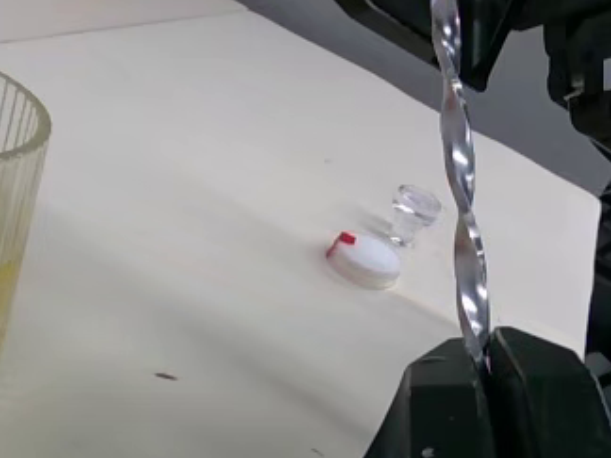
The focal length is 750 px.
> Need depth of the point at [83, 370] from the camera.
I'd estimate 26.9 cm.
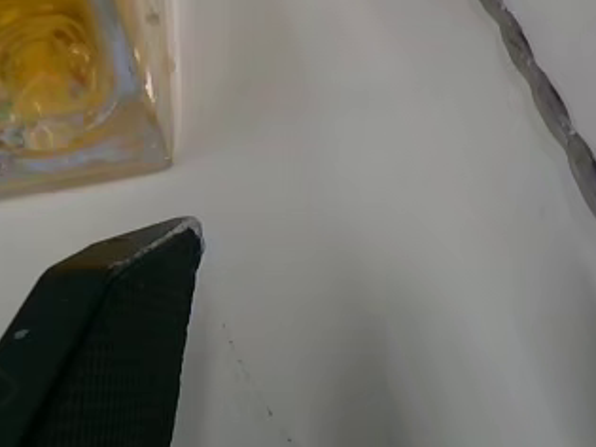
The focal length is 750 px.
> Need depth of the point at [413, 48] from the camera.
I'd estimate 17.7 cm.
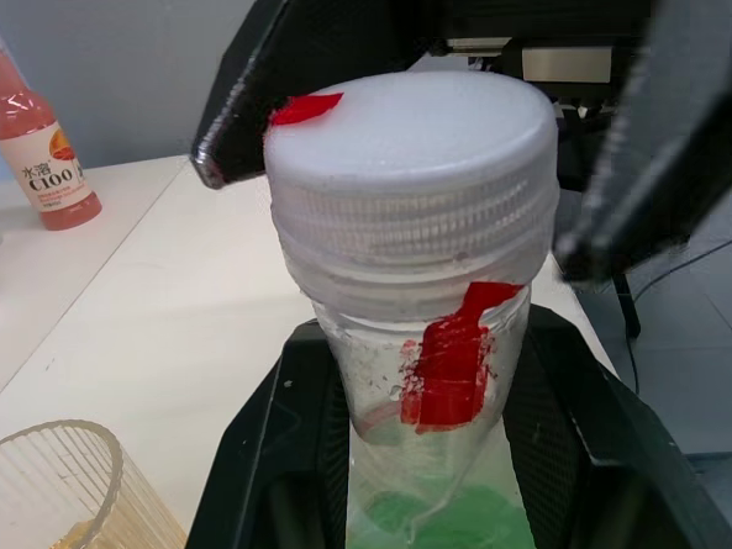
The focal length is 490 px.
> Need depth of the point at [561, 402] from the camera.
I'd estimate 6.0 cm.
